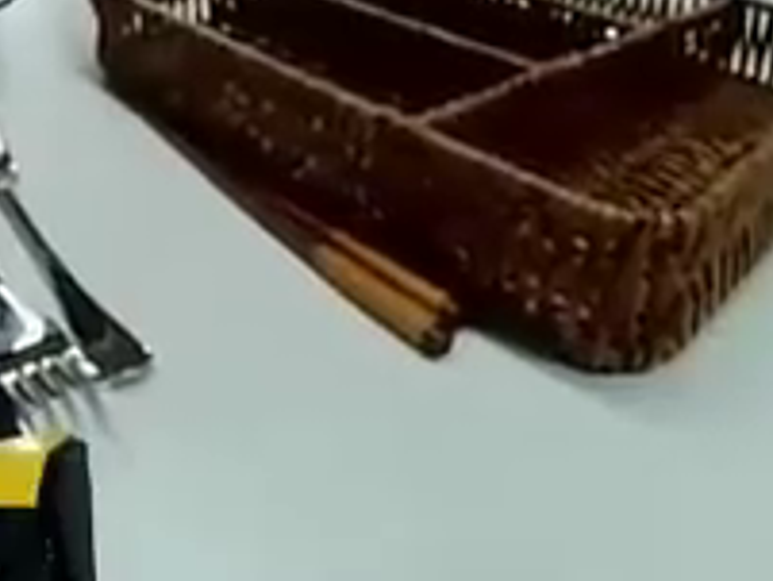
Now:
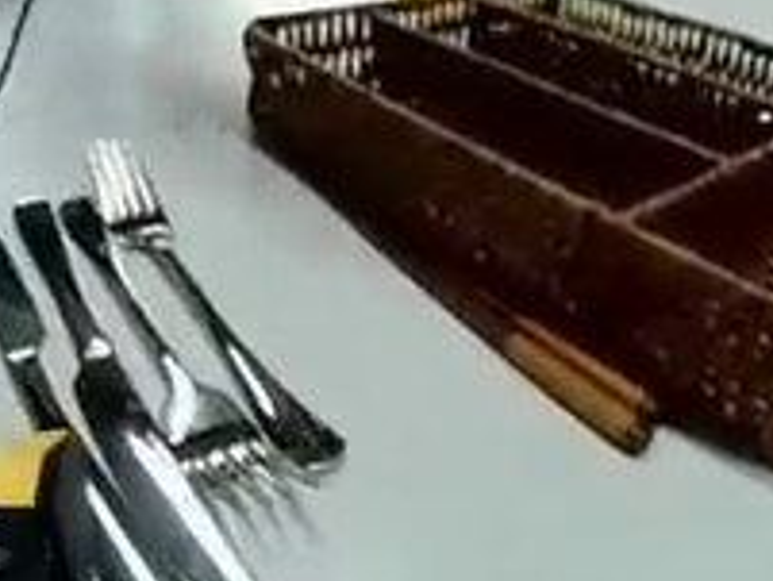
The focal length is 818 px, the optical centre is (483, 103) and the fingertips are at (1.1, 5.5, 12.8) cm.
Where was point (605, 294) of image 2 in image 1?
[407, 200]
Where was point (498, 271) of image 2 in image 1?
[313, 187]
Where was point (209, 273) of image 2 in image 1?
[43, 208]
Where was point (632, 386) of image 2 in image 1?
[434, 289]
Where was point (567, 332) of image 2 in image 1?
[373, 241]
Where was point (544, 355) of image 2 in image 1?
[349, 264]
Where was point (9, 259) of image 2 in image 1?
out of view
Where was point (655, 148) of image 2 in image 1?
[476, 62]
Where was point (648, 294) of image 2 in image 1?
[445, 197]
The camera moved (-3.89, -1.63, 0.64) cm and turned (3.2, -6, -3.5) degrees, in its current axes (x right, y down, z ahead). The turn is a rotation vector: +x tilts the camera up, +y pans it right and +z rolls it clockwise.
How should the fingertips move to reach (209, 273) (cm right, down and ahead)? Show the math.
Same point in image 1: (43, 208)
Lens distortion: too large to triangulate
Depth ≈ 29.2 cm
Right of the camera ≈ -10.4 cm
Down from the camera ≈ 6.4 cm
Offset = (right, down, depth) − fingertips = (-10.4, 6.4, 29.2) − (1.1, 5.5, 12.8) = (-11.5, 0.9, 16.4) cm
Between the fingers? no
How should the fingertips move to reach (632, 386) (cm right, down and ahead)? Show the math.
Same point in image 1: (434, 289)
Lens distortion: too large to triangulate
Depth ≈ 23.7 cm
Right of the camera ≈ 4.6 cm
Down from the camera ≈ 8.7 cm
Offset = (right, down, depth) − fingertips = (4.6, 8.7, 23.7) − (1.1, 5.5, 12.8) = (3.5, 3.2, 10.9) cm
Between the fingers? no
